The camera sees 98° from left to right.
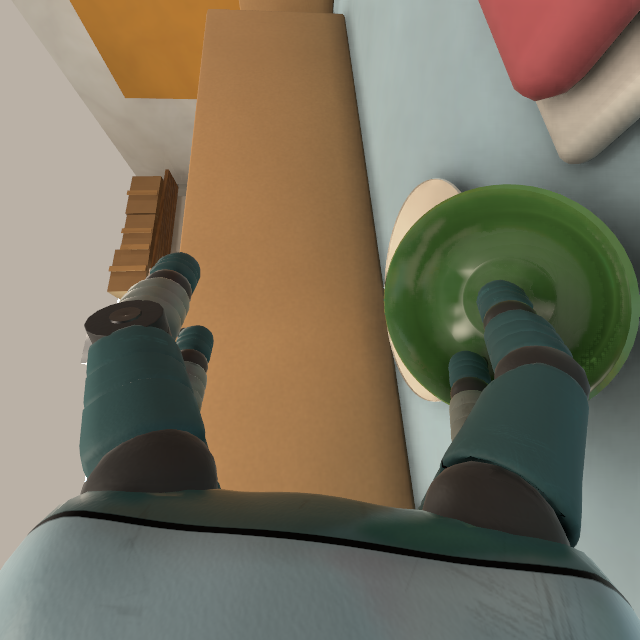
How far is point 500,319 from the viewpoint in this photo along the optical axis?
8.8 centimetres

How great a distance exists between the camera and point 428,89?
0.781ft

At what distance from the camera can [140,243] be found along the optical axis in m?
2.927

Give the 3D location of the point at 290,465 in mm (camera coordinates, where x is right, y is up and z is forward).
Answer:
(-32, -160, 305)

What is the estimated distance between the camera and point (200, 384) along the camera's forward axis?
0.110 meters

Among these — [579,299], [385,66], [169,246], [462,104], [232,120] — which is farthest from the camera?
[169,246]

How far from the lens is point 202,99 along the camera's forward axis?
1.554 feet

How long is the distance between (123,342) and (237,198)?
1.328 feet

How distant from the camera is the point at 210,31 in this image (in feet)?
1.745

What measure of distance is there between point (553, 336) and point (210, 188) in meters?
0.456

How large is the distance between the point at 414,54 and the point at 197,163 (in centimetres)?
32.5

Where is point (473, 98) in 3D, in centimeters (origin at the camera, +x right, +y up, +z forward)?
(9.9, 14.3, 18.0)

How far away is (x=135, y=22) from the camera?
84.67 inches

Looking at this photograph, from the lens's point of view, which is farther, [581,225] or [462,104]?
[462,104]

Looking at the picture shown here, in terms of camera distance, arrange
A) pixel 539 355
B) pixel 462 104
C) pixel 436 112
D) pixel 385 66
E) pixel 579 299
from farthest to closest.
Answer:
pixel 385 66 > pixel 436 112 > pixel 462 104 > pixel 579 299 > pixel 539 355

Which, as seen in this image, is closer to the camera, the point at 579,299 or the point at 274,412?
the point at 579,299

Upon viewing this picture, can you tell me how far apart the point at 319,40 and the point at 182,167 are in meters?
3.791

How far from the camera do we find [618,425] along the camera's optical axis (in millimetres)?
104

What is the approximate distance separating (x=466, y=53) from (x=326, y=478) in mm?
380

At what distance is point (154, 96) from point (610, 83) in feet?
12.076

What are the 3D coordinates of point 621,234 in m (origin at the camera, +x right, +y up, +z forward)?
(0.109, 0.031, 0.101)

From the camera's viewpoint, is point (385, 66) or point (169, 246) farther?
point (169, 246)

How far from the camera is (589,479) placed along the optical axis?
115 mm
